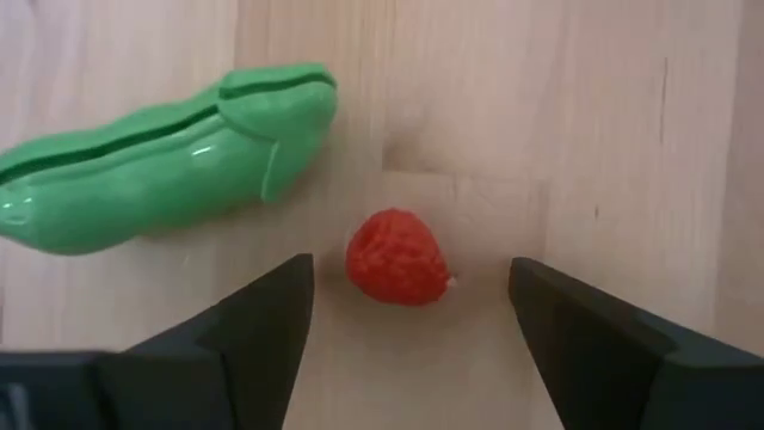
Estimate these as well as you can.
[request] If you guide a person facing the camera toward the green pea pod by clock directions, with 12 straight ahead, is it closer to 9 o'clock or 3 o'clock?
[reply] 3 o'clock
[request] Suppose a calibration error shifted a marker from the green pea pod to the red raspberry. In which direction is the shift, left or right?
[reply] right
[request] If this image loads line by line from the top down, which of the red raspberry or the green pea pod appears on screen first?
[reply] the green pea pod
